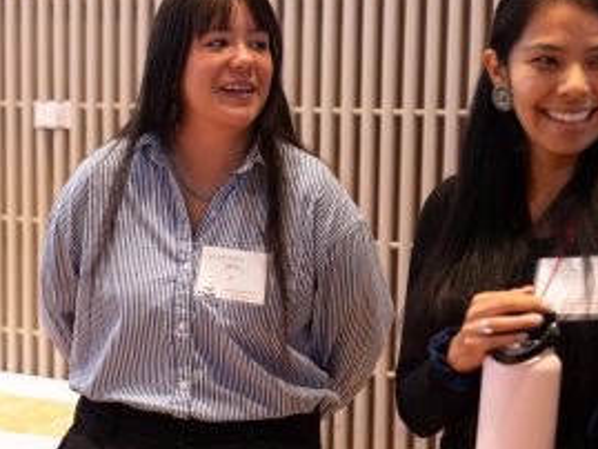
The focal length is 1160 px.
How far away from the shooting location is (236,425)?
205 cm

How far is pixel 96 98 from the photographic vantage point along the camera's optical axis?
3.82 metres

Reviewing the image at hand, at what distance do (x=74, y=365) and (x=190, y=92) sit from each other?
1.86ft

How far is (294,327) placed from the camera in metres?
2.12

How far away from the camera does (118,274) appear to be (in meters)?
2.10

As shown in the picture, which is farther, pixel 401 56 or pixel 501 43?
pixel 401 56

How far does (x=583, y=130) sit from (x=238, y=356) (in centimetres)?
73

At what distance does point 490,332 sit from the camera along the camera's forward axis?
4.95 ft

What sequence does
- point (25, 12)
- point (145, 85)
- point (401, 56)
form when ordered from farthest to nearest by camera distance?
point (25, 12) > point (401, 56) > point (145, 85)

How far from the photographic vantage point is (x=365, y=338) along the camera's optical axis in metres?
2.20

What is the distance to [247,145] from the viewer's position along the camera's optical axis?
2180 mm

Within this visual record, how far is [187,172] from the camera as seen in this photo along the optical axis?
2157mm

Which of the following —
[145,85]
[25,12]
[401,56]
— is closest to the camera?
[145,85]

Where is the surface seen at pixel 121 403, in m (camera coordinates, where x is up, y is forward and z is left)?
(-0.32, 2.07, 0.32)

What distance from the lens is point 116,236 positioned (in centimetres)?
212

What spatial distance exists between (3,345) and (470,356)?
2838mm

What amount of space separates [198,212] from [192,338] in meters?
0.24

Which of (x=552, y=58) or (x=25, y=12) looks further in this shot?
(x=25, y=12)

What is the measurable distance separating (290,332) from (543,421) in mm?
728

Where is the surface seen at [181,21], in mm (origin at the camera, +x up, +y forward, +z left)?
(364, 2080, 211)

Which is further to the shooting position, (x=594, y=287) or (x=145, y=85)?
(x=145, y=85)

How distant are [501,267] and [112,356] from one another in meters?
0.74

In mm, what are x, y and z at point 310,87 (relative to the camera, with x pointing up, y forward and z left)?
(404, 3438, -32)
